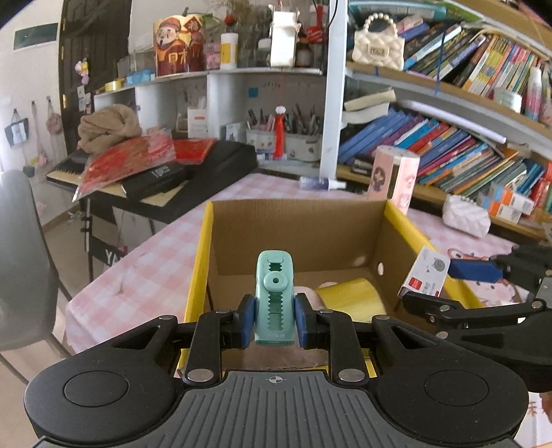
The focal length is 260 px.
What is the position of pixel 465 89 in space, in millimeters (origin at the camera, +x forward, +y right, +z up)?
(437, 472, 375)

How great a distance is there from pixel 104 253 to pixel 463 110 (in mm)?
1474

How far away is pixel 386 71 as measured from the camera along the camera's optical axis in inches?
18.17

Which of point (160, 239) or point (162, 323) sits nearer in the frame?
point (162, 323)

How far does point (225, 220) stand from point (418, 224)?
0.430 meters

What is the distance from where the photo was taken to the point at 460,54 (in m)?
0.393

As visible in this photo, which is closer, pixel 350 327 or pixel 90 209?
pixel 350 327

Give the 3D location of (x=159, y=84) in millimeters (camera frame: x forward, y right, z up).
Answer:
(883, -508, 660)

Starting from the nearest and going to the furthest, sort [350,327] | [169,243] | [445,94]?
[350,327] → [169,243] → [445,94]

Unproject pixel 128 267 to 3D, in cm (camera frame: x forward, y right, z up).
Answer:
(35.6, -23.6, -4.7)

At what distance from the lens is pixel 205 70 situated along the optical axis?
699mm

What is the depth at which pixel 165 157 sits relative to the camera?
0.642 m

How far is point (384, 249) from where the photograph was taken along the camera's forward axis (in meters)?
0.335

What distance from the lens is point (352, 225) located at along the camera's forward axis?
333 millimetres

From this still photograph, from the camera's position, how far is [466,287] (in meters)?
0.183

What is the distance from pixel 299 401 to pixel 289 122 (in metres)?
0.847

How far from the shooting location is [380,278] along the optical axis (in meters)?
0.349

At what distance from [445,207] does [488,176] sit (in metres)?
0.204

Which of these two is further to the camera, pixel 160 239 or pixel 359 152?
pixel 359 152

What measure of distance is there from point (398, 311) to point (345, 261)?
10.8 centimetres

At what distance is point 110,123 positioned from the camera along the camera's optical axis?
80.6 cm

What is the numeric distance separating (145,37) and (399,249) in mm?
1455

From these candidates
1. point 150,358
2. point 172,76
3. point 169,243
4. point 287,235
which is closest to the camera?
point 150,358
